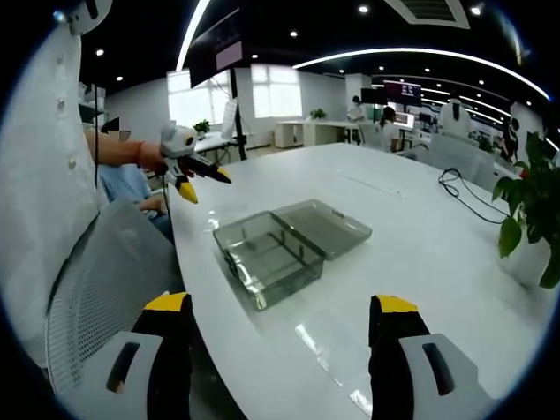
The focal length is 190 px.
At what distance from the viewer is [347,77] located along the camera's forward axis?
4.666 metres

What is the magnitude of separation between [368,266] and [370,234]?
57 millimetres

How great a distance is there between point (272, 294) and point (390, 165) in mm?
841

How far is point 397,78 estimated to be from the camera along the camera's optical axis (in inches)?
152.37

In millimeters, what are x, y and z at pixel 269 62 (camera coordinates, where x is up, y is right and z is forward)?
(4422, -312, 4292)

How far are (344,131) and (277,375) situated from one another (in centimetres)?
469.0

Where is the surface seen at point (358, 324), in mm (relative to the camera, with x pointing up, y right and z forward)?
(-142, 97, 186)

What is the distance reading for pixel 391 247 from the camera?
0.299 metres

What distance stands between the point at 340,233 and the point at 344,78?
7.595 meters

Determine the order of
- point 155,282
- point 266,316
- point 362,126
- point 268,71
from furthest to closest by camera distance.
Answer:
point 268,71 > point 362,126 > point 155,282 > point 266,316

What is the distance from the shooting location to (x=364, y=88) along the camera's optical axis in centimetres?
295.1

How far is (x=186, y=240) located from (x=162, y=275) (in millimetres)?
116

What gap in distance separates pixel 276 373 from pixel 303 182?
0.545 m

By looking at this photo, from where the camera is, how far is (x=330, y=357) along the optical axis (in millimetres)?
153

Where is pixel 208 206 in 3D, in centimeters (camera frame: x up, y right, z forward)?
(0.9, -20.0, 49.9)

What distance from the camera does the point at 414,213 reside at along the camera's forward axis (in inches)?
15.49

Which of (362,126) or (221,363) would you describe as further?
(362,126)

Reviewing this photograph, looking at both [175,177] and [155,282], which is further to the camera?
[175,177]

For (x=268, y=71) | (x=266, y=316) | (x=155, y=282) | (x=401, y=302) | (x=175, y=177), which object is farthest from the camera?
(x=268, y=71)

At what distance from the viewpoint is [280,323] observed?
0.202 m

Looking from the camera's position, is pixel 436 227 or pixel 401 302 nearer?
pixel 401 302

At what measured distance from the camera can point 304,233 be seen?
318 mm

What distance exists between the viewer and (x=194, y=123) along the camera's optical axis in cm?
409.6
